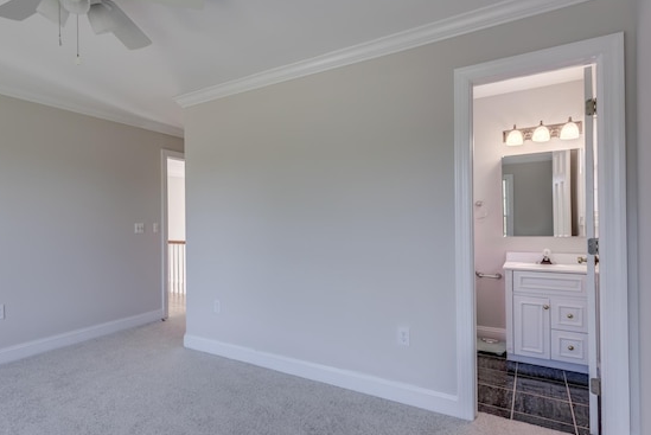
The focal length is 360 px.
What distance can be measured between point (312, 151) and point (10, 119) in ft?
8.76

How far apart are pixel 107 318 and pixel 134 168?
1.66 meters

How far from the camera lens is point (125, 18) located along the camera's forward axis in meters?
1.69

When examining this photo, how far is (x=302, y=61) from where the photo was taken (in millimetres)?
2639

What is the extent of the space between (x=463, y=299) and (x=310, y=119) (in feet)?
5.32

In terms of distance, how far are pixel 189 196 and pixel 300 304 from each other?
1501mm

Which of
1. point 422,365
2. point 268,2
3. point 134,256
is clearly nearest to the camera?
point 268,2

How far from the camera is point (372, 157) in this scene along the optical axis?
8.08 feet

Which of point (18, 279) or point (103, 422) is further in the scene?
point (18, 279)

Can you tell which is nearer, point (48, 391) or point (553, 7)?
point (553, 7)

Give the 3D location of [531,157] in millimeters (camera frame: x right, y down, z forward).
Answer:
(1912, -561, 3492)

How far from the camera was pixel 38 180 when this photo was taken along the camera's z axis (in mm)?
3155

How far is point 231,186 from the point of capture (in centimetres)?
307

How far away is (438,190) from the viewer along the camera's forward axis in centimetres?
225

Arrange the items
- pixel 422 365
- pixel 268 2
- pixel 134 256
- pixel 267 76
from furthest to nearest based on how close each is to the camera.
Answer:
1. pixel 134 256
2. pixel 267 76
3. pixel 422 365
4. pixel 268 2

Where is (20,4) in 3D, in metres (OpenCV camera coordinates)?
(-1.35, -0.94, 1.53)

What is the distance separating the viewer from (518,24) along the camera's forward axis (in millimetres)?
2065

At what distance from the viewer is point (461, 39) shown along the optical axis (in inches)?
87.0

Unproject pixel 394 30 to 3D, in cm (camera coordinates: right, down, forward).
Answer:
(42, -115, 226)

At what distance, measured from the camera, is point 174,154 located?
178 inches

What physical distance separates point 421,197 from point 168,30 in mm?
1855

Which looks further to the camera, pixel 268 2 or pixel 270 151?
pixel 270 151

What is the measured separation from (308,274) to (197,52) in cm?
176
